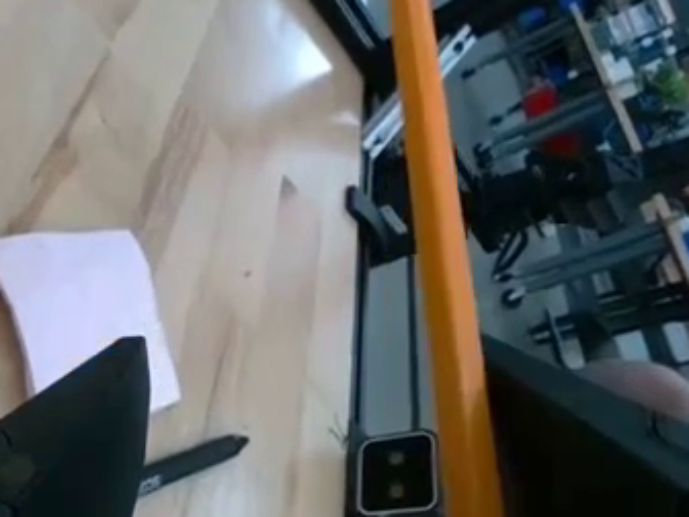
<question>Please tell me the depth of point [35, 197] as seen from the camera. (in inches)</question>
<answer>That's 9.4 in.</answer>
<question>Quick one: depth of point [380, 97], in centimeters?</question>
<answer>Somewhere near 65.2 cm.</answer>
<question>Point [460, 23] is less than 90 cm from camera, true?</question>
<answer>yes</answer>
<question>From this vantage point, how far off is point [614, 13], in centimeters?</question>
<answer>Its depth is about 468.9 cm.</answer>
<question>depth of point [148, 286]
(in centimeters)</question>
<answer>27.4 cm.</answer>
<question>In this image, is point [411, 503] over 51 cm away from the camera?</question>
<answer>no</answer>
